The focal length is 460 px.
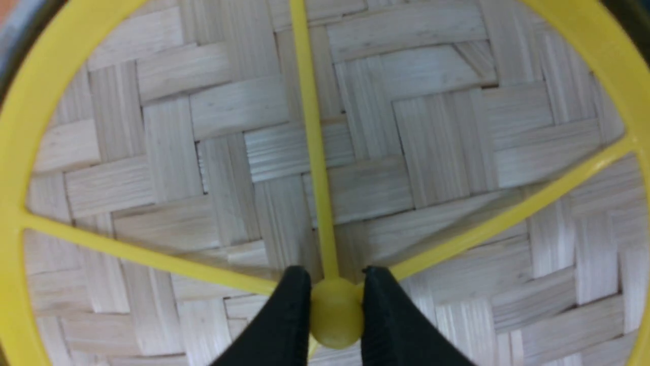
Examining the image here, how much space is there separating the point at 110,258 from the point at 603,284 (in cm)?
13.8

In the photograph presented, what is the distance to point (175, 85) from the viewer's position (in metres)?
0.122

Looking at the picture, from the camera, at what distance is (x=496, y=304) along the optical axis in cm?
12.0

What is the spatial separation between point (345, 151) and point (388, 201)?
17 mm

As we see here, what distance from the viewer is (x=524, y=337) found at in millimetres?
126

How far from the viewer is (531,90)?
0.126m

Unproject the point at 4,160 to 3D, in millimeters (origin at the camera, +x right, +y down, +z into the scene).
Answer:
(-90, -8, 128)

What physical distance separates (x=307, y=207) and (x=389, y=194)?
22 millimetres

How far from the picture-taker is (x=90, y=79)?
0.407 feet

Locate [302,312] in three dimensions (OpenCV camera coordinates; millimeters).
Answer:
(-5, 25, 93)

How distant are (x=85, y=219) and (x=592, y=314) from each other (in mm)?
144

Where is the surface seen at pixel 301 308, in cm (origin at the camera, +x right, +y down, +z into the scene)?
(-0.5, 2.5, 9.4)

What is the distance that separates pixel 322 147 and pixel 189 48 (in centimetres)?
4.3

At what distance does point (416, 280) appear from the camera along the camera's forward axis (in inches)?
4.83

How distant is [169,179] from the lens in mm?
124

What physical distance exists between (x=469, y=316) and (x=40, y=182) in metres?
0.124

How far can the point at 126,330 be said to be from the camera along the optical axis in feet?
0.427

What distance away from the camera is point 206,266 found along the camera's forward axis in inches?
4.95
